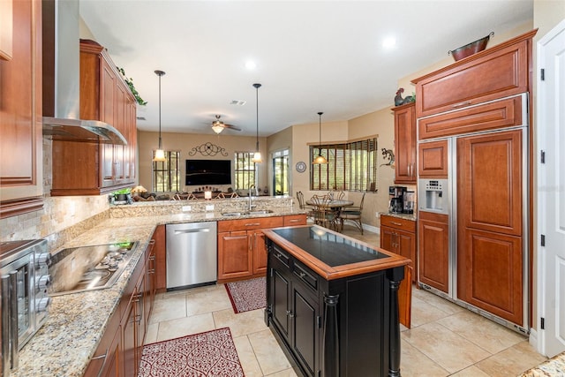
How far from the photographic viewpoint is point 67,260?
1.76 meters

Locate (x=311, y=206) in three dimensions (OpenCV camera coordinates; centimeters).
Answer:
(79, 49, 719)

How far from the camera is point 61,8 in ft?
5.04

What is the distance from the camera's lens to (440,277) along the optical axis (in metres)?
2.96

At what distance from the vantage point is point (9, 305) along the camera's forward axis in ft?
2.42

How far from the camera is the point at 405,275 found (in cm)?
176

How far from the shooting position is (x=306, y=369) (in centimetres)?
175

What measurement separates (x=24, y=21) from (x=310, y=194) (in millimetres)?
7511

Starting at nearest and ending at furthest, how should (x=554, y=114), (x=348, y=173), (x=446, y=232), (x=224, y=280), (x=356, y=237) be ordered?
(x=554, y=114)
(x=446, y=232)
(x=224, y=280)
(x=356, y=237)
(x=348, y=173)

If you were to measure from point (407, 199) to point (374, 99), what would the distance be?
2598mm

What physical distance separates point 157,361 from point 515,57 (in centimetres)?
395

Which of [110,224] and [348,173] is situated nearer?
[110,224]

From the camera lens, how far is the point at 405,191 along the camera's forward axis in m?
3.93

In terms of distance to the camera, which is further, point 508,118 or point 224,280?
point 224,280

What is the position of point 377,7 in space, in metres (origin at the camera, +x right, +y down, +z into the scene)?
(0.89, -1.70, 2.46)

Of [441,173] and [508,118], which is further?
[441,173]

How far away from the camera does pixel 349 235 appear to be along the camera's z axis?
20.4 feet

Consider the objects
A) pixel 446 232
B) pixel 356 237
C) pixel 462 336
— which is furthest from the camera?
pixel 356 237

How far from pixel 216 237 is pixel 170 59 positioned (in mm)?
2474

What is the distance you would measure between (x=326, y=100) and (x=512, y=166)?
379 cm

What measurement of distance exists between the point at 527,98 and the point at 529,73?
206 mm

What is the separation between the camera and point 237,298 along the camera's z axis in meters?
3.09

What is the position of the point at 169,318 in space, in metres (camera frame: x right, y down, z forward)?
(-1.16, 1.33, 2.68)
